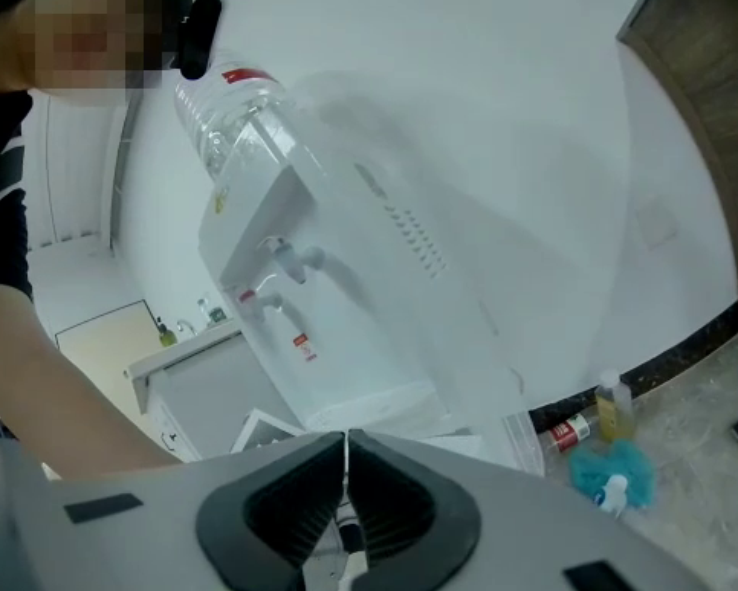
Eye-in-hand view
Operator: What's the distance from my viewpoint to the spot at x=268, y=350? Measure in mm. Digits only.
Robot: 358
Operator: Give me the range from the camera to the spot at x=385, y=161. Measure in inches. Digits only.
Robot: 18.0
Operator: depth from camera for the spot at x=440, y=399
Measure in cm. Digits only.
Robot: 22.3
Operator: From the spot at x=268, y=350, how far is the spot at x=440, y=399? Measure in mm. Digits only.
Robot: 281
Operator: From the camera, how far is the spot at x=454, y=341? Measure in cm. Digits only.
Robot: 23.7
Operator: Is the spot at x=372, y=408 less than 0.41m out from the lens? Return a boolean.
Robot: True
